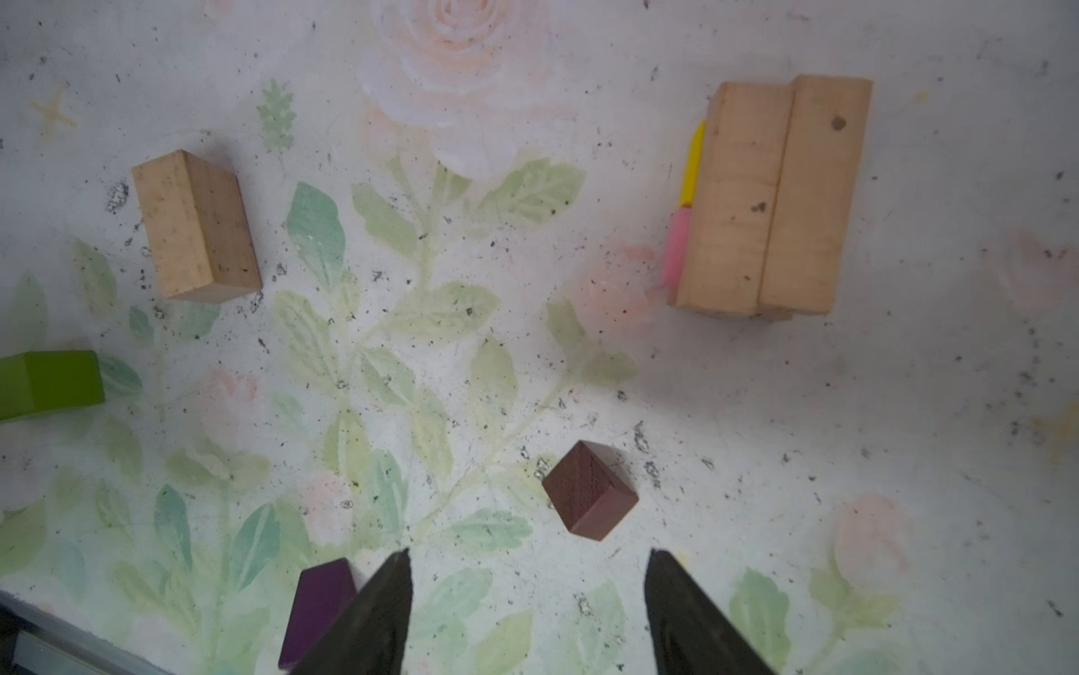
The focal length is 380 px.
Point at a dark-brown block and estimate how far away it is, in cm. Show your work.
Position in the image: (589, 498)
Endpoints: (559, 515), (613, 471)
Size in pixels = √((613 − 559)² + (515 − 471)²) = 70 px
True size ≈ 3.2 cm
Depth = focal length × true size ÷ size in pixels = 380 × 3.2 ÷ 70 = 17.4 cm
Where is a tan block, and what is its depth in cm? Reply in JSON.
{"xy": [195, 225], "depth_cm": 17.8}
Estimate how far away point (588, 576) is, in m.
0.193
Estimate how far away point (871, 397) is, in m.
0.173
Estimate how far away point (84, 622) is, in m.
0.232
